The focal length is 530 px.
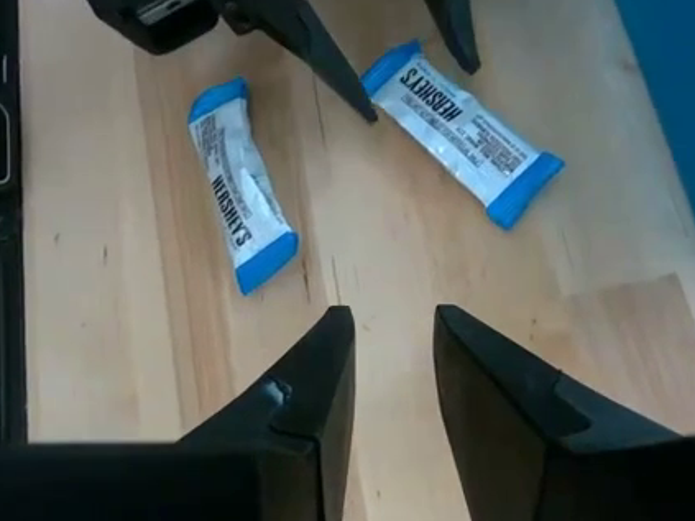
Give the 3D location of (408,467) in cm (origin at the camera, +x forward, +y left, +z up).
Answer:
(20.2, -2.3, -7.7)

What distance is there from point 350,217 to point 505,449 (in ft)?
0.532

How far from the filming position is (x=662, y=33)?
7.39 inches

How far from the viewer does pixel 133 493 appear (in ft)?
0.120

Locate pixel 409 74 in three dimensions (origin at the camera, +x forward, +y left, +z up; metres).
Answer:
(0.223, -0.026, 0.078)

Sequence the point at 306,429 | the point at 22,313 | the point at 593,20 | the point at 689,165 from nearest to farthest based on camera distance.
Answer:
1. the point at 306,429
2. the point at 689,165
3. the point at 593,20
4. the point at 22,313

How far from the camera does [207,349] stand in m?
0.226

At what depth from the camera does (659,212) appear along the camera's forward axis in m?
0.204

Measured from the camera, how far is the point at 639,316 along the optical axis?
19.8 cm

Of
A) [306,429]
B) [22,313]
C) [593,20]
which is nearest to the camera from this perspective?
[306,429]

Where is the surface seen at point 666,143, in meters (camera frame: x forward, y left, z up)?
(0.209, -0.127, 0.047)

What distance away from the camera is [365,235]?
0.734 feet

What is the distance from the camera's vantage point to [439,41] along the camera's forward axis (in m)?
0.235

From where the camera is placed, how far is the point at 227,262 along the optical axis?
23.3 cm

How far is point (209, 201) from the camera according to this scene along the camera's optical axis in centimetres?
24.0

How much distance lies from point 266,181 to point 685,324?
172 mm

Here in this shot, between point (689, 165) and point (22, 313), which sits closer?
point (689, 165)

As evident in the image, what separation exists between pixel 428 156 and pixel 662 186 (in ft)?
0.305

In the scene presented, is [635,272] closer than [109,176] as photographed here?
Yes

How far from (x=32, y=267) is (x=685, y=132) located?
0.921 feet

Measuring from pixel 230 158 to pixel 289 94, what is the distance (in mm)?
45

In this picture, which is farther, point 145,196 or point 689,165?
point 145,196

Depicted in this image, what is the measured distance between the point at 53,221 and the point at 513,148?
0.210 meters
